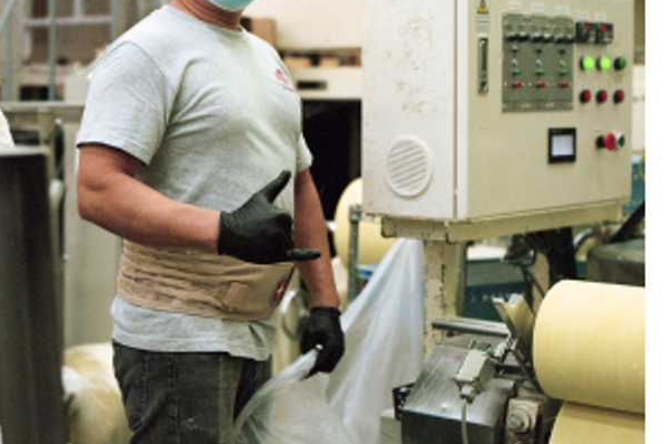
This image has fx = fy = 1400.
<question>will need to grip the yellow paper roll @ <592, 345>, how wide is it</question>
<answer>27 cm.</answer>
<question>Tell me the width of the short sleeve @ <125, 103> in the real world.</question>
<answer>22 cm.</answer>
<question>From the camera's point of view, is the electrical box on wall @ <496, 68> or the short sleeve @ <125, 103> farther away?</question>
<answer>The electrical box on wall.</answer>
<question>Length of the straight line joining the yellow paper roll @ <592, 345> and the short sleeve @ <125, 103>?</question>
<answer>108 cm.</answer>
